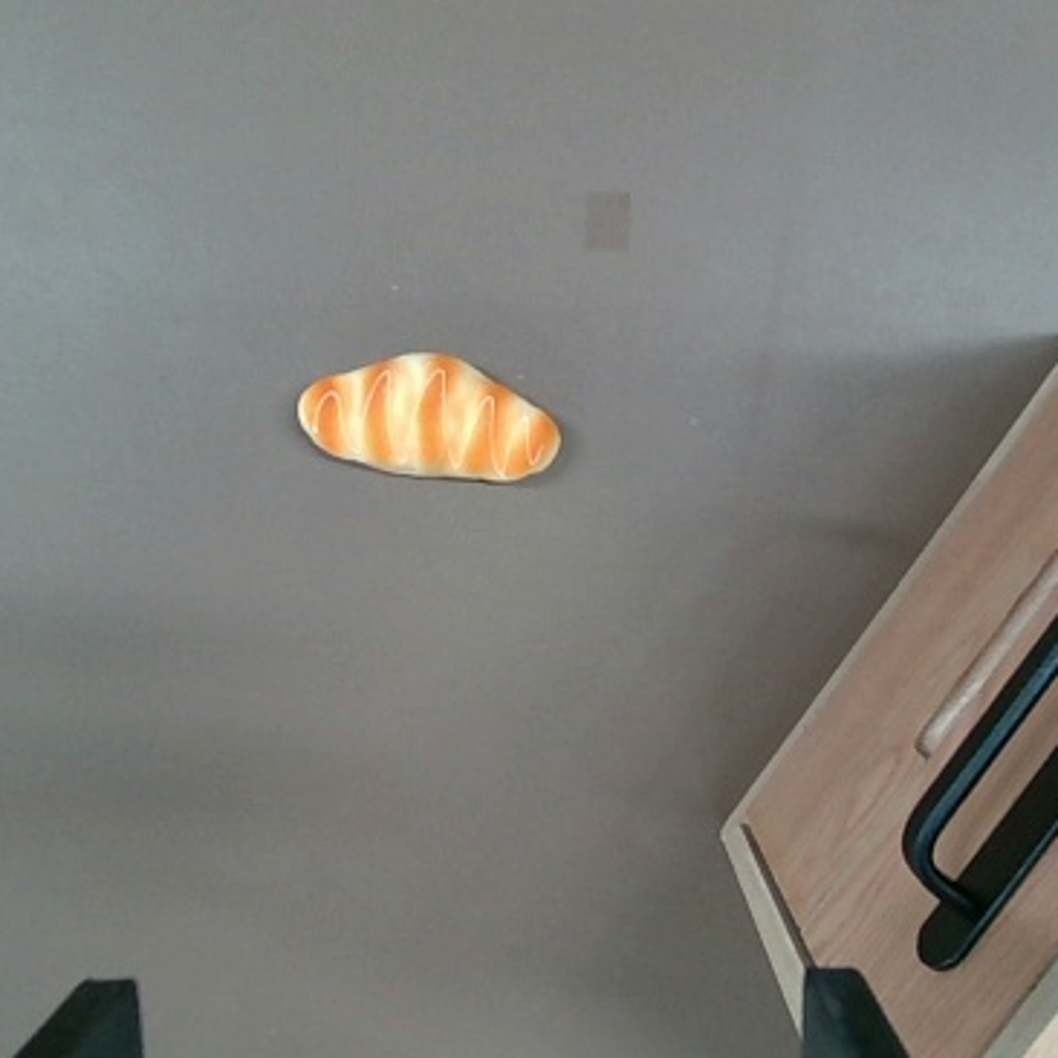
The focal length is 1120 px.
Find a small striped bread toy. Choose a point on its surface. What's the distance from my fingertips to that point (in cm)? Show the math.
Where the fingertips would meet: at (465, 939), depth ≈ 16.3 cm
Small striped bread toy: at (414, 417), depth ≈ 56.7 cm
Ahead = object depth − fingertip depth = 56.7 − 16.3 = 40.4 cm
Right of the fingertips ≈ -5.6 cm
Down from the fingertips ≈ -13.5 cm
Distance = √(ahead² + right² + down²) = √(40.4² + (-5.6)² + (-13.5)²) = 43.0 cm
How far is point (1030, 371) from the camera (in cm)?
59.3
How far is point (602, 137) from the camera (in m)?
0.580
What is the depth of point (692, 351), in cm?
59.3
